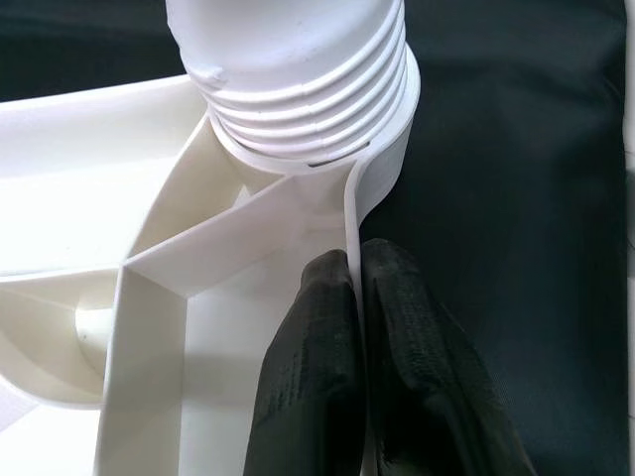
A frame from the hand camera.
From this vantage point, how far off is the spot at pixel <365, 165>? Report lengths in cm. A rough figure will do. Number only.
11
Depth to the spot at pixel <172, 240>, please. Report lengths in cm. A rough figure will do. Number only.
12
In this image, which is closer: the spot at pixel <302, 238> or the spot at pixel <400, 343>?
spot at pixel <400, 343>
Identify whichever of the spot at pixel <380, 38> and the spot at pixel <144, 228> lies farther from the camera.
spot at pixel <144, 228>
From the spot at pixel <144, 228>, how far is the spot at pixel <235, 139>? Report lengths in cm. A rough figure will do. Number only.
5
